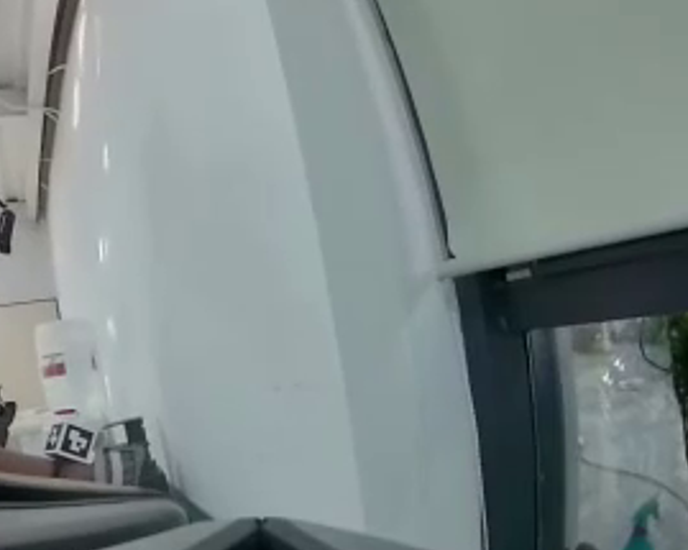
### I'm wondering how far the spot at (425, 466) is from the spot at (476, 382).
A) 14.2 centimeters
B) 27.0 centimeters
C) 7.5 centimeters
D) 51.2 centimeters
A) 14.2 centimeters

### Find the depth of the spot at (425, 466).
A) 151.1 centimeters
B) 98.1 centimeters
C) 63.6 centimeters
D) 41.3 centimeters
D) 41.3 centimeters

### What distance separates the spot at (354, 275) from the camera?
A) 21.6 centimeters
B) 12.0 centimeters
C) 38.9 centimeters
C) 38.9 centimeters

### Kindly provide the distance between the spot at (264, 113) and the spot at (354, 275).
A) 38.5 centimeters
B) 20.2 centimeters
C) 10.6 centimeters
B) 20.2 centimeters

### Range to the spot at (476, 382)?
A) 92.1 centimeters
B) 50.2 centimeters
B) 50.2 centimeters

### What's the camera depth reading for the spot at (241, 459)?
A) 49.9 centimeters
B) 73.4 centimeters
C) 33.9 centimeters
A) 49.9 centimeters

